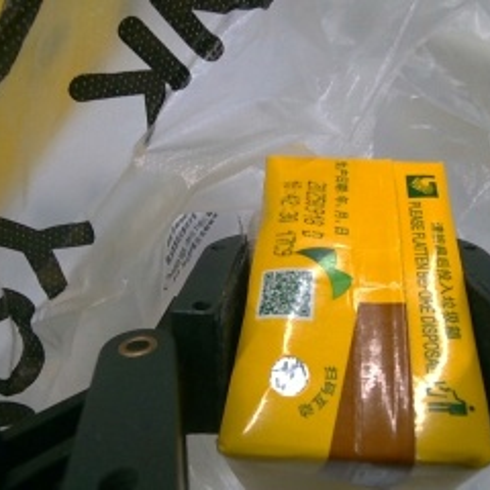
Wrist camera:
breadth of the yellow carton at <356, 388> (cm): 4.1
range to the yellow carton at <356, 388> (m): 0.073
